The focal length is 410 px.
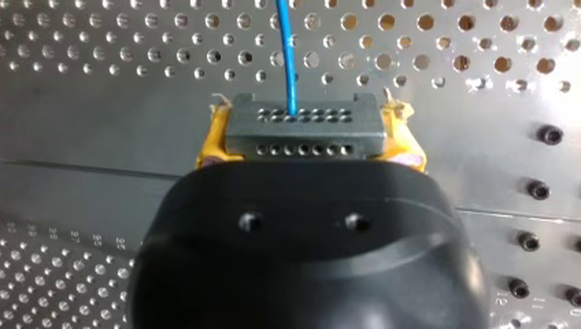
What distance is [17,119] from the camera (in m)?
0.299

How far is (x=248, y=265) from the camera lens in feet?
0.231

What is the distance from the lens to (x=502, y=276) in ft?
0.793

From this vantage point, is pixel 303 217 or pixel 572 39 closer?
pixel 303 217

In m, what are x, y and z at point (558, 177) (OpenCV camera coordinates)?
(0.144, 0.005, 0.220)

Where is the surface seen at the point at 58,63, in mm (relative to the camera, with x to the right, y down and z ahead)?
(-156, -71, 277)

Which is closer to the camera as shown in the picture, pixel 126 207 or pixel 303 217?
pixel 303 217

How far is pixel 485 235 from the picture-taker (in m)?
0.238

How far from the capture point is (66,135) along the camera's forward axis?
0.956 ft

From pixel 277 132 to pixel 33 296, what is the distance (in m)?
0.327

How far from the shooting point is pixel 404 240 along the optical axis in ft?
0.243

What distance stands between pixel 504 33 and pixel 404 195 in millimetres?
168

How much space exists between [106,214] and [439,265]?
27.9cm

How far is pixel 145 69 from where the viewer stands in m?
0.263

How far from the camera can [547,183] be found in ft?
0.729

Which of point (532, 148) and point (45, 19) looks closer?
point (532, 148)

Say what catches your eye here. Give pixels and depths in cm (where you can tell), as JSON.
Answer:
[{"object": "blue cable", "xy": [287, 47]}, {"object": "perforated table", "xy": [103, 41], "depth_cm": 26.4}, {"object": "connector", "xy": [274, 137], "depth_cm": 12.2}]
